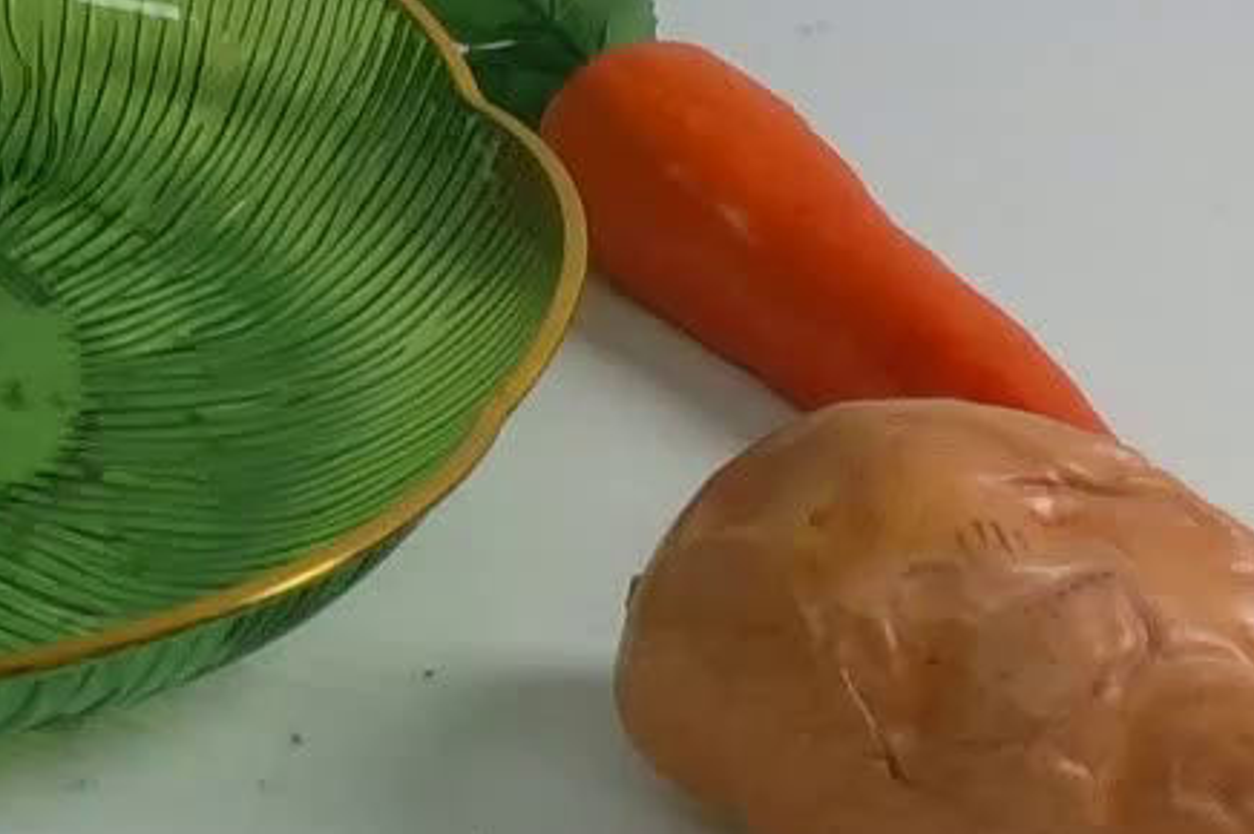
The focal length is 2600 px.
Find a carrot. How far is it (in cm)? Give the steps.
Pixel: (754, 251)
Endpoints: (607, 277), (778, 98)
Size in pixels = sqrt((778 - 607)^2 + (277 - 98)^2) = 248 px
True size ≈ 4.2 cm
Distance = focal length * true size / size in pixels = 2600 * 4.2 / 248 = 44.0 cm
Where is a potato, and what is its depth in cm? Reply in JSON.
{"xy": [1010, 697], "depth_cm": 29.9}
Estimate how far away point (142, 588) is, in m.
0.370
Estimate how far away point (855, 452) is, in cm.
31.9
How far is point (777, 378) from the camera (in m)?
0.433
